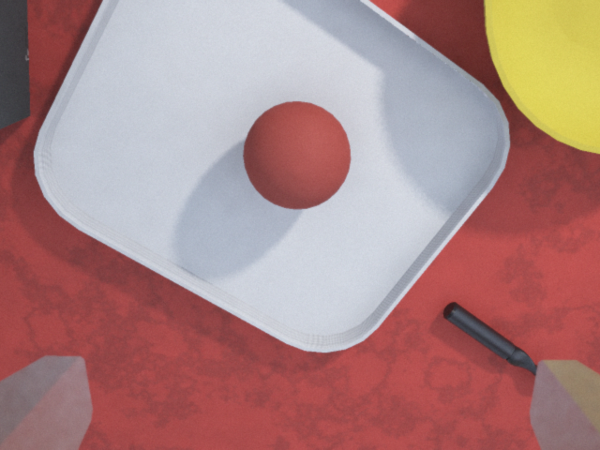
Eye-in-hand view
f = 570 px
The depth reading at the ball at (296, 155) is 276 mm.
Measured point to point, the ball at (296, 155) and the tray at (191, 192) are 94 mm apart.
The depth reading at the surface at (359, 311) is 373 mm.
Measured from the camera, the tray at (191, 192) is 346 mm away.
